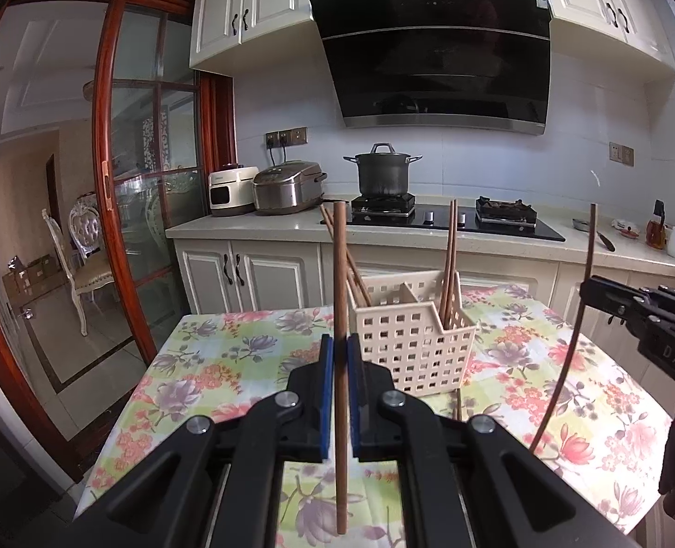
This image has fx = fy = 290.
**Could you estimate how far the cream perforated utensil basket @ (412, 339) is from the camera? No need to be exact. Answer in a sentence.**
The image puts the cream perforated utensil basket @ (412, 339) at a depth of 303 mm.

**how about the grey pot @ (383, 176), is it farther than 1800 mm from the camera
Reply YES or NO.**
NO

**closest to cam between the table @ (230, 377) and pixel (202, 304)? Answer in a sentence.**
Between the table @ (230, 377) and pixel (202, 304), the one more in the foreground is the table @ (230, 377).

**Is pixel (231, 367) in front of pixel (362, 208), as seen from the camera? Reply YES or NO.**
YES

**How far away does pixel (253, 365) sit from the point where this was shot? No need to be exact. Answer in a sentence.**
From where the picture was taken, pixel (253, 365) is about 428 mm away.

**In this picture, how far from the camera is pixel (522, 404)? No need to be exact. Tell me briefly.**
The distance from the camera to pixel (522, 404) is 299 mm.

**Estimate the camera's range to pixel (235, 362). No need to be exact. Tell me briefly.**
The distance between the lens and pixel (235, 362) is 436 mm.

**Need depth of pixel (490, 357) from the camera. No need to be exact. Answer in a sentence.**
In this image, the depth of pixel (490, 357) is roughly 407 mm.

